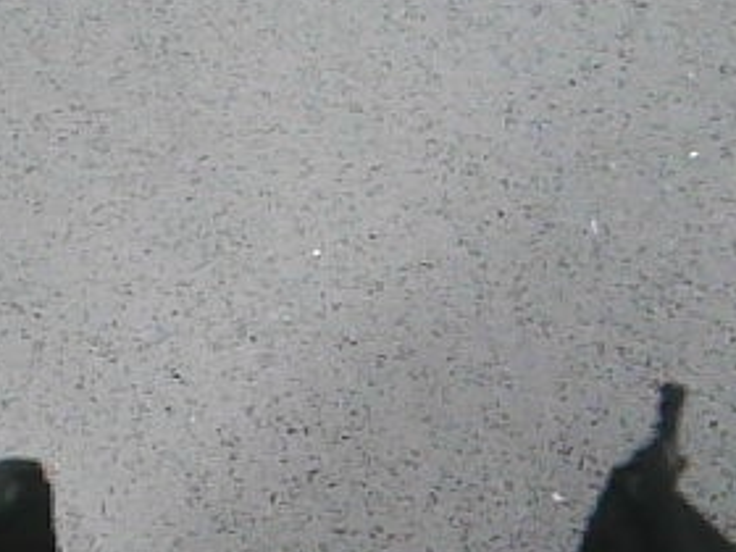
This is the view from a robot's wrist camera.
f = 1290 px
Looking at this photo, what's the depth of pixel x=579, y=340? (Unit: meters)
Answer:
0.426
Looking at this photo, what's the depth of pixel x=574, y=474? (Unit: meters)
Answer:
0.408
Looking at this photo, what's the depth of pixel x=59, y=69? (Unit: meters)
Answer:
0.509
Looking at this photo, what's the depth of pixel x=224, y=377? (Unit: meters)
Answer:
0.441
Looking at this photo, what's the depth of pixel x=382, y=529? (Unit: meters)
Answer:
0.411
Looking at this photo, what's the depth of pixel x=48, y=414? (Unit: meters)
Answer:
0.447
